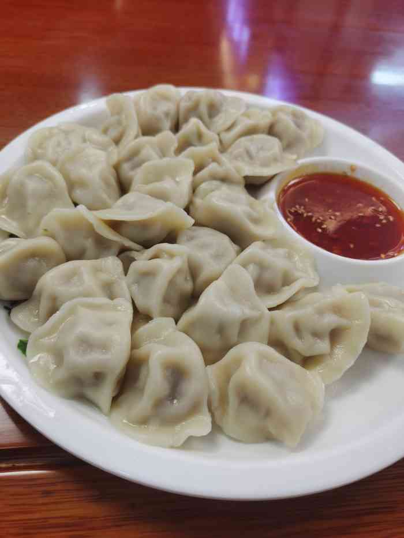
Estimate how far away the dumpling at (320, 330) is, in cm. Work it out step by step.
Edges: (269, 336), (368, 336)
Real span ≈ 5.4 cm
Span in the image = 368 - 269 = 99 px
Focal length ≈ 420 px
Depth = focal length × real span / span in the image = 420 × 5.4 / 99 = 22.9 cm
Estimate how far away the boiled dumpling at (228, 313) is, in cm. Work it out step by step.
Edges: (180, 331), (249, 274)
Real span ≈ 4.5 cm
Span in the image = √((249 - 180)² + (331 - 274)²) = 89 px
Depth = focal length × real span / span in the image = 420 × 4.5 / 89 = 21.2 cm
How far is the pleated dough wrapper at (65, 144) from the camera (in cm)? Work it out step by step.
Edges: (26, 152), (115, 146)
Real span ≈ 6.4 cm
Span in the image = √((115 - 26)² + (152 - 146)²) = 89 px
Depth = focal length × real span / span in the image = 420 × 6.4 / 89 = 30.2 cm
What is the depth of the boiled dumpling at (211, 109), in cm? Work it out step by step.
Edges: (180, 102), (243, 111)
Real span ≈ 5.3 cm
Span in the image = √((243 - 180)² + (111 - 102)²) = 64 px
Depth = focal length × real span / span in the image = 420 × 5.3 / 64 = 34.8 cm
